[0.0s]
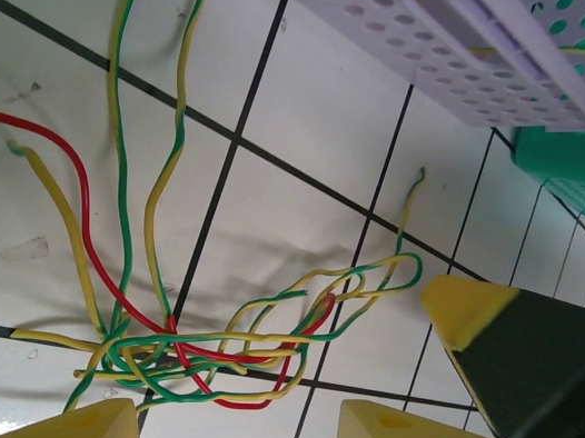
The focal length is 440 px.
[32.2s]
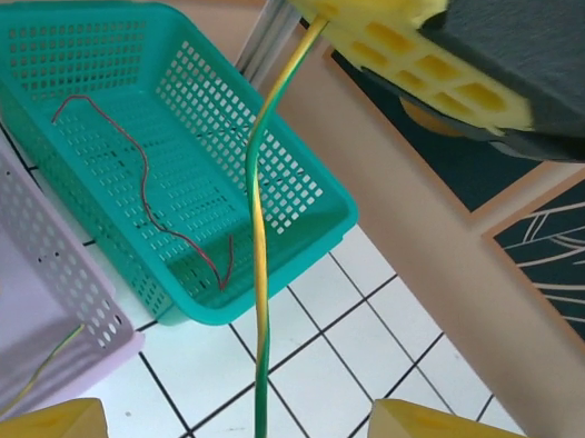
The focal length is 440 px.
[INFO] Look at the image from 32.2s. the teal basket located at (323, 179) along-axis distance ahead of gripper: 16.0in.
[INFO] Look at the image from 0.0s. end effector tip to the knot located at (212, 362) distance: 3.7in.
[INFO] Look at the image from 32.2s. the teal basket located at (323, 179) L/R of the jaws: Right.
